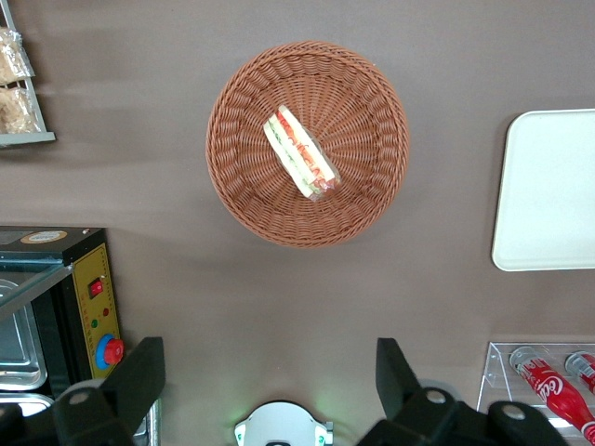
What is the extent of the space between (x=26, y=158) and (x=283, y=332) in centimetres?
52.6

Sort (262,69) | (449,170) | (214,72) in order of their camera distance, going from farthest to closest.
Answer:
(449,170), (214,72), (262,69)

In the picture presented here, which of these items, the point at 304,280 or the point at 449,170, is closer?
the point at 449,170

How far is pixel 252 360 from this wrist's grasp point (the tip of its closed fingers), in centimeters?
57.8

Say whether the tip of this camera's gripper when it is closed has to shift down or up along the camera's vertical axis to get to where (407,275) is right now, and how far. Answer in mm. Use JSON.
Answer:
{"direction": "down", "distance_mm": 32}

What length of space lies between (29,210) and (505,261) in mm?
825

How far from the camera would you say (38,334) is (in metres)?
0.54

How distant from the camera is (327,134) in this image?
54.3 centimetres

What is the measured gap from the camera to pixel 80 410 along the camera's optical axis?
0.10 m

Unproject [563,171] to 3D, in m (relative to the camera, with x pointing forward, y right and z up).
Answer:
(0.578, 0.426, 0.091)

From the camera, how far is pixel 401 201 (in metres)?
0.60

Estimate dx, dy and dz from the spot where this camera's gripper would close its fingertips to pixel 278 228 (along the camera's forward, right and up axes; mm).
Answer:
(409, -22, 52)

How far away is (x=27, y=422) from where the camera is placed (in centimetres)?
10.2

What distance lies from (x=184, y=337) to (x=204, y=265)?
0.521 ft

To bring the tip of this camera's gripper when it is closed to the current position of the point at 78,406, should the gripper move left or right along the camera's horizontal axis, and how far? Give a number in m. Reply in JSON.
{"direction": "left", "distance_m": 0.050}

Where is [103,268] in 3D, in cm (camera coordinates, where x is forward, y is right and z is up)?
(60.7, -33.2, -7.0)

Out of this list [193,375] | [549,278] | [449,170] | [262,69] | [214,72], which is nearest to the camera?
[262,69]

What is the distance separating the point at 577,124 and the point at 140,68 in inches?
26.64

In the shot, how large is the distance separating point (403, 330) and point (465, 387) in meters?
0.19

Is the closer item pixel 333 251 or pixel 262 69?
pixel 262 69

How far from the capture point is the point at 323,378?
0.71 metres

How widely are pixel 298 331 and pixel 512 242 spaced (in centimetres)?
40.8

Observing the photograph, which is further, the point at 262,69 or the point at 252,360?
the point at 252,360

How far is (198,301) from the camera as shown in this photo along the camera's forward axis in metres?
0.66

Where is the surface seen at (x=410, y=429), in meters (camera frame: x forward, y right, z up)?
(0.087, 0.027, -0.049)

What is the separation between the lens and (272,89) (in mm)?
536

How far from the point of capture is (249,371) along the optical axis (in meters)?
0.70
